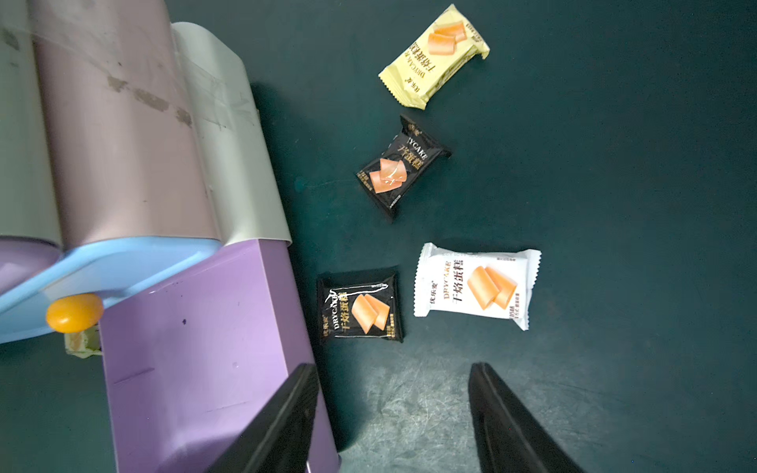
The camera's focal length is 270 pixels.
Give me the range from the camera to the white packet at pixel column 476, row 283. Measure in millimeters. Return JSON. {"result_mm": 202}
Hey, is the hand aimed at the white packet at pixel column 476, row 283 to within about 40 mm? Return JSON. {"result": false}
